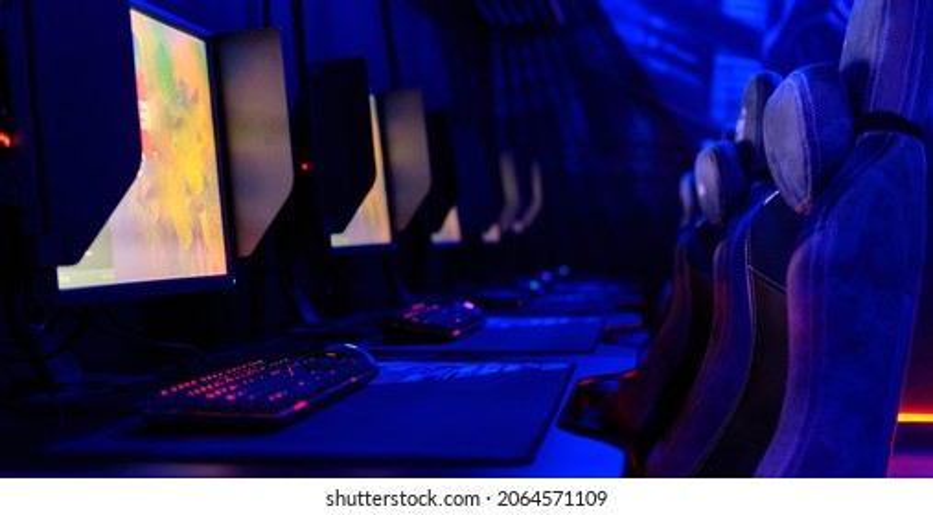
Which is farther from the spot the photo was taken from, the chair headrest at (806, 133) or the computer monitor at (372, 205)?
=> the computer monitor
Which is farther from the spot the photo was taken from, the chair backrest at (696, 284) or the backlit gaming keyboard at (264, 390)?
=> the chair backrest
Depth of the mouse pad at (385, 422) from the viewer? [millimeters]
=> 1745 mm
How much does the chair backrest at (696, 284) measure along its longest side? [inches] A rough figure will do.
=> 37 in
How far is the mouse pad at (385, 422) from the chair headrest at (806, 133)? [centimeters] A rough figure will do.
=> 63 cm
